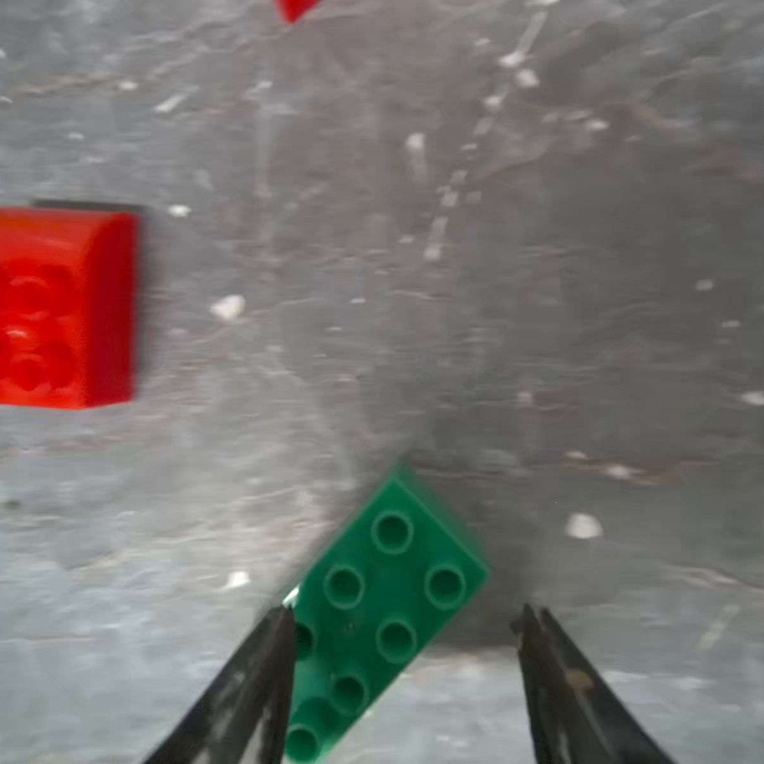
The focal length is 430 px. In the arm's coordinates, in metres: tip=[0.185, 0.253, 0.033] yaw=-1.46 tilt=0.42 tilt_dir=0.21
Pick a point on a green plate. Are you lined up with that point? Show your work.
Green plate: at (386, 594)
Where the gripper would land: (416, 623)
Gap right in the image ≈ -0.007 m
Gap up in the image ≈ 0.006 m
Image right, in the arm's axes = (cos(yaw), sin(yaw)) = (cos(-1.46), sin(-1.46)) = (0.111, -0.994)
Image up, in the arm's axes = (-sin(yaw), cos(yaw)) = (0.994, 0.111)
Move = gap right · image right + gap up · image up = -0.007 · (0.111, -0.994) + 0.006 · (0.994, 0.111) = (0.005, 0.008) m
Goal = tip + move = (0.185, 0.253) + (0.005, 0.008) = (0.190, 0.261) m
Length of the move = √(0.005² + 0.008²) = 0.009 m
Lined up (within 0.02 m)? 0.009 < 0.02, so yes
